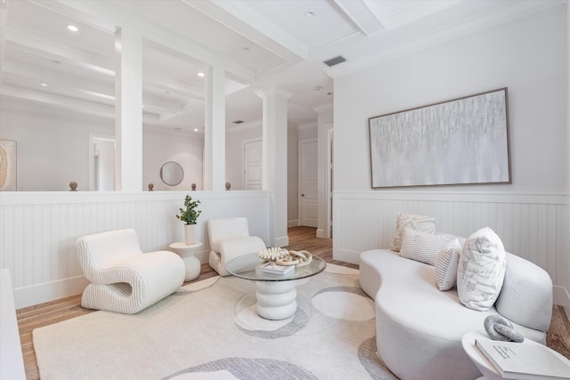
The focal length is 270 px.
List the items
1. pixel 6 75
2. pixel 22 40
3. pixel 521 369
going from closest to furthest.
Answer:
pixel 521 369 < pixel 22 40 < pixel 6 75

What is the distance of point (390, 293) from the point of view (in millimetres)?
1770

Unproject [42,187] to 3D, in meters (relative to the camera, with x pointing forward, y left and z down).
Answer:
(5.59, 5.10, -0.06)

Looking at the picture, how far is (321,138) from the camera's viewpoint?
5812mm

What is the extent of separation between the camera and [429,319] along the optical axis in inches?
55.8

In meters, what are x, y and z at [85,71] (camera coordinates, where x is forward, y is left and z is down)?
(4.43, 3.33, -1.97)

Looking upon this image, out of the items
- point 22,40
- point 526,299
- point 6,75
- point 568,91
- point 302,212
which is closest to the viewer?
point 526,299

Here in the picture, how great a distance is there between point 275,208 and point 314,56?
2.51m

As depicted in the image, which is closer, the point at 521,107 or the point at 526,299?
the point at 526,299

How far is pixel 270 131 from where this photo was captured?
188 inches

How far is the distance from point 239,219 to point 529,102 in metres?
3.47

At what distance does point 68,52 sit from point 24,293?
10.2ft

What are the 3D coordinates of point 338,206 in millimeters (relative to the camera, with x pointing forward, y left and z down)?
(3949, -801, 251)

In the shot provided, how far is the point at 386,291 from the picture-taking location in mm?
1810

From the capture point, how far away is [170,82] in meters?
4.72

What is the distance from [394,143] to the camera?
131 inches

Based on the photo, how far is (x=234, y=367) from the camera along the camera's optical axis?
1.54 m

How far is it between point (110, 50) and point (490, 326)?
5.00 m

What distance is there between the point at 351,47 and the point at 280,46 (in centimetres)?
90

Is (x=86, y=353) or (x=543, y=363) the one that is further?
(x=86, y=353)

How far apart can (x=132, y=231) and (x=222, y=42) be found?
2.63 metres

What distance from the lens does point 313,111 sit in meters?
6.05

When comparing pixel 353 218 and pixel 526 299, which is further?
pixel 353 218
